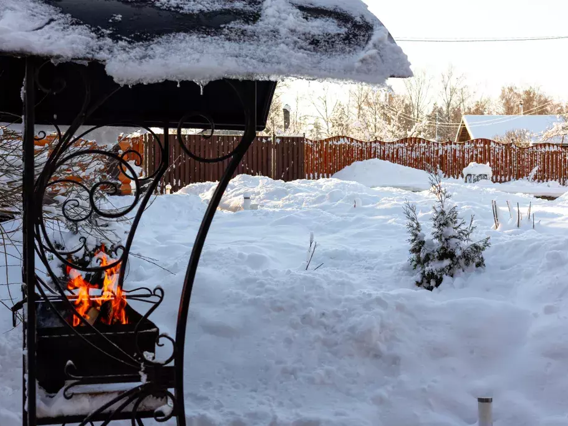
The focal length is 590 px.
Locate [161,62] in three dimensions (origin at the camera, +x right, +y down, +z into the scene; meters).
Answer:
(-0.46, -0.56, 2.21)

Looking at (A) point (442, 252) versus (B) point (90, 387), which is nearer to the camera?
(B) point (90, 387)

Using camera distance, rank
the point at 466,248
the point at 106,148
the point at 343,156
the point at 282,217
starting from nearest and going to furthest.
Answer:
the point at 466,248 < the point at 106,148 < the point at 282,217 < the point at 343,156

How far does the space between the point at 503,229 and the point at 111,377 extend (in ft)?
19.9

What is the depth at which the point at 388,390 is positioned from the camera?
3930 mm

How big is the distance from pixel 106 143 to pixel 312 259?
10.8ft

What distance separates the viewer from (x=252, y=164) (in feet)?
65.7

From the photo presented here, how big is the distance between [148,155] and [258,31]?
16266 mm

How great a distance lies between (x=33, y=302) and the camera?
2.40m

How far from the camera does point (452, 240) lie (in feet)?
18.2

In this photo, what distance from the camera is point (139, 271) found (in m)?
5.73

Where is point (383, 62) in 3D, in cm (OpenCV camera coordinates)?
(41, -62, 242)

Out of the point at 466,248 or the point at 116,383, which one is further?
the point at 466,248

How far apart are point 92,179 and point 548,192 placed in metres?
14.9

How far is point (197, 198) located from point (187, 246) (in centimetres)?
453

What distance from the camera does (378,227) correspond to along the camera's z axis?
345 inches

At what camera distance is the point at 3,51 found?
6.72 ft

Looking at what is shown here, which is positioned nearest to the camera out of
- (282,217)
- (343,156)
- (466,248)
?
(466,248)

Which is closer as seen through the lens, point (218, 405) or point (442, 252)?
point (218, 405)

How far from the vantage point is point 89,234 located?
521 centimetres

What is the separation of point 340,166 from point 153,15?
20371 millimetres

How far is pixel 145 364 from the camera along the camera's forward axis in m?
2.58

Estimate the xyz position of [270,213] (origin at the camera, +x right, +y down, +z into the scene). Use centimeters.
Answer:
(-23, 0, 1028)
